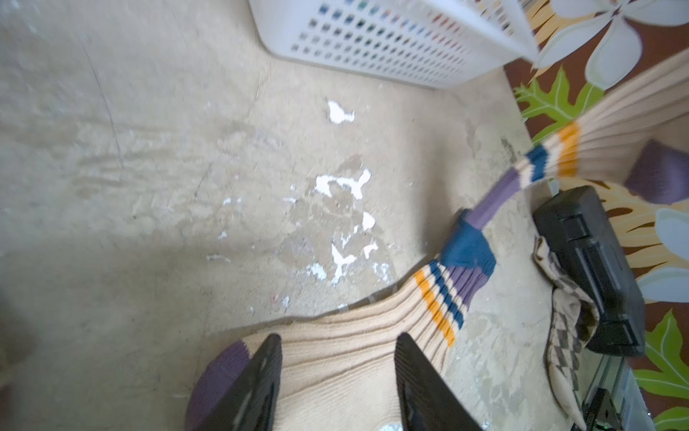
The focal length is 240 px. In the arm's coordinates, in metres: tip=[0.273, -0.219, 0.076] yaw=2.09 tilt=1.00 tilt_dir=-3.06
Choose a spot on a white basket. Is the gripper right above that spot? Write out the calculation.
White basket: at (427, 42)
Where the gripper would land: (283, 339)
Offset right in the picture ≈ 0.078 m
Offset up in the picture ≈ 0.213 m
Picture right, in the arm's axes = (cos(yaw), sin(yaw)) = (cos(2.09), sin(2.09)) = (-0.496, 0.868)
Picture up, in the arm's axes = (-sin(yaw), cos(yaw)) = (-0.868, -0.496)
Move = offset right · picture right + offset up · picture up = 0.078 · (-0.496, 0.868) + 0.213 · (-0.868, -0.496) = (-0.224, -0.038) m
Goal = tip + move = (0.273, -0.219) + (-0.224, -0.038) = (0.049, -0.257) m
Length of the move = √((-0.224)² + (-0.038)²) = 0.227 m
Lined up (within 0.02 m)? 0.227 ≥ 0.02, so no
